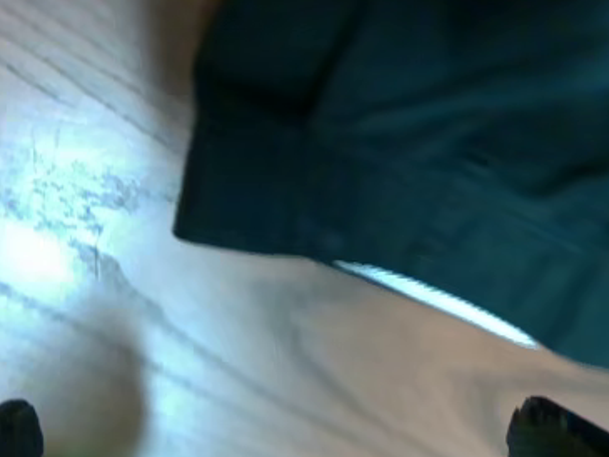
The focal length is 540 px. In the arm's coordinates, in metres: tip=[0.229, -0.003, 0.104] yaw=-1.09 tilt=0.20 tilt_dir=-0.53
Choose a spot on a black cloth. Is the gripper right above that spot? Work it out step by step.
Black cloth: at (501, 109)
Spot straight below the gripper: (224, 224)
Offset right in the image ≈ 0.103 m
Offset up in the image ≈ 0.041 m
Image right, in the arm's axes = (cos(yaw), sin(yaw)) = (cos(-1.09), sin(-1.09)) = (0.462, -0.887)
Image up, in the arm's axes = (-sin(yaw), cos(yaw)) = (0.887, 0.462)
Move = offset right × image right + offset up × image up = 0.103 × (0.462, -0.887) + 0.041 × (0.887, 0.462) = (0.084, -0.072) m
New position = tip + move = (0.229, -0.003) + (0.084, -0.072) = (0.313, -0.075) m
Distance to move = √(0.084² + (-0.072)²) = 0.111 m
Lined up (within 0.02 m)? 0.111 ≥ 0.02, so no
